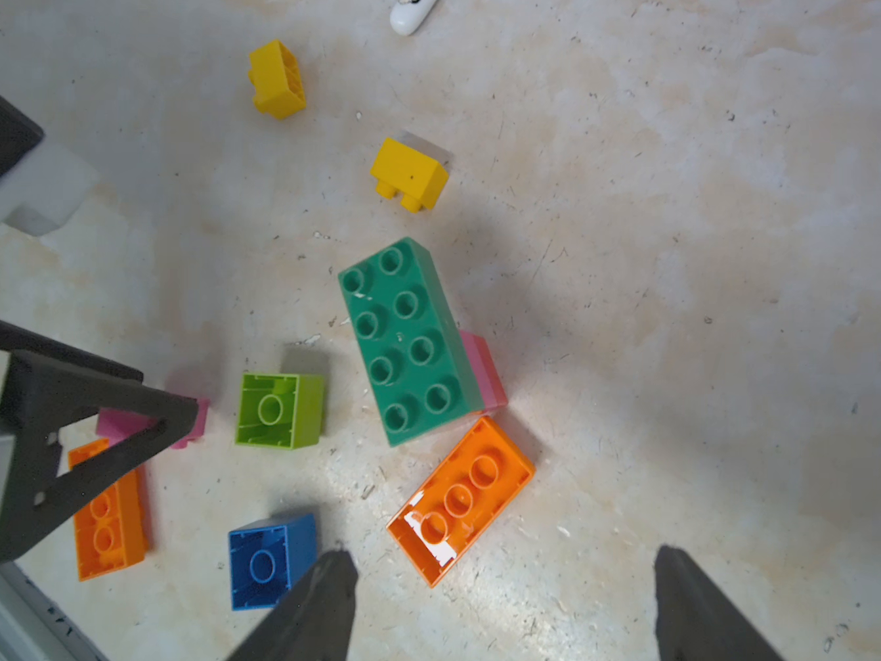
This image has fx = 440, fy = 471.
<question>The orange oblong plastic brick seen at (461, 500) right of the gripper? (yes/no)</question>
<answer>No.</answer>
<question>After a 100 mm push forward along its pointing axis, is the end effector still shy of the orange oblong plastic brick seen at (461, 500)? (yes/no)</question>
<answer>No.</answer>
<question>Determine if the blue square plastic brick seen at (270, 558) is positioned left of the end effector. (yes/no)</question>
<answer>Yes.</answer>
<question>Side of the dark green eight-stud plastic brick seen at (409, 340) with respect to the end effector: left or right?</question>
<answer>left</answer>
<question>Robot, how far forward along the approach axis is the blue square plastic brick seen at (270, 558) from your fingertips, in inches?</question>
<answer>2.6</answer>
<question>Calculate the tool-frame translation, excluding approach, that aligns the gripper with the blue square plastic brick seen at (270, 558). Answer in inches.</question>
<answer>4.1 to the left / 3.6 down</answer>
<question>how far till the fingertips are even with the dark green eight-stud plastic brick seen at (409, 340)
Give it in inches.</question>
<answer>2.8</answer>
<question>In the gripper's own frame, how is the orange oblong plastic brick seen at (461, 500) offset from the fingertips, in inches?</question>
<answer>0.8 to the left / 2.6 down / 2.9 forward</answer>
